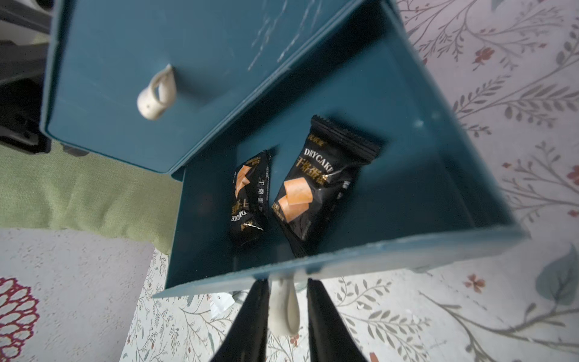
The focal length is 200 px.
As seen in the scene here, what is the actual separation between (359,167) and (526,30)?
0.624 feet

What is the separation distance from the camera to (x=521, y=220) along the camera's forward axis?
13.3 cm

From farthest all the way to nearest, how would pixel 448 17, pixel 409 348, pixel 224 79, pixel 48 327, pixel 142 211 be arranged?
pixel 48 327
pixel 142 211
pixel 448 17
pixel 409 348
pixel 224 79

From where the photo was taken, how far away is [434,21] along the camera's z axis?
0.723 ft

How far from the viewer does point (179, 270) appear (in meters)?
0.156

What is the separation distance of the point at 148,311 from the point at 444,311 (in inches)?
22.91

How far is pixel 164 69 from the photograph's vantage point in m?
0.092

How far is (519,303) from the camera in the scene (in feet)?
0.405

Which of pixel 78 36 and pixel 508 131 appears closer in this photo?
pixel 78 36

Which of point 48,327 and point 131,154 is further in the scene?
point 48,327

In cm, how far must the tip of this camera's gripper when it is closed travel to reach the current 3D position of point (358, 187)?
6.7

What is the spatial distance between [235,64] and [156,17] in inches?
1.26

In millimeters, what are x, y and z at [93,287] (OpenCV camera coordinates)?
(-513, 273, 535)

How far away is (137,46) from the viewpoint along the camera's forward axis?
0.278 ft

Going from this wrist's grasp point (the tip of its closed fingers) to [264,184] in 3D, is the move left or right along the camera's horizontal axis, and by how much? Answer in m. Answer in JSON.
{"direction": "left", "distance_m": 0.020}

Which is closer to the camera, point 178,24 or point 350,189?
point 178,24

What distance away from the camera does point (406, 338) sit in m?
0.153

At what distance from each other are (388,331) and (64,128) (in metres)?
0.260

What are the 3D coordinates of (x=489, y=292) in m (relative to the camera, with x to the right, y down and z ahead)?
(0.133, 0.071, 0.133)

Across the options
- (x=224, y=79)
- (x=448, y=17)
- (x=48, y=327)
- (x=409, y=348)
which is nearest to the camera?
(x=224, y=79)

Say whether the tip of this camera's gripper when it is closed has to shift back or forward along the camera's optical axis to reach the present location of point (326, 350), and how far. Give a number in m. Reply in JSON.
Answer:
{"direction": "back", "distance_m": 0.034}

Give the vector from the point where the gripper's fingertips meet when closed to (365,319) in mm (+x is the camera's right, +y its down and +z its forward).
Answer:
(68, 65, 80)

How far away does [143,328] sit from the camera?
0.464 metres

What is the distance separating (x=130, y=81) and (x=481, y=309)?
0.241 meters

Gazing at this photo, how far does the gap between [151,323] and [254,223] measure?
46.8 centimetres

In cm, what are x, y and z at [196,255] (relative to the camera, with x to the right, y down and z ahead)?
(-7.5, 6.0, 16.9)

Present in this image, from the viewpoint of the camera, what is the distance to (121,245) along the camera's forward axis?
59.0cm
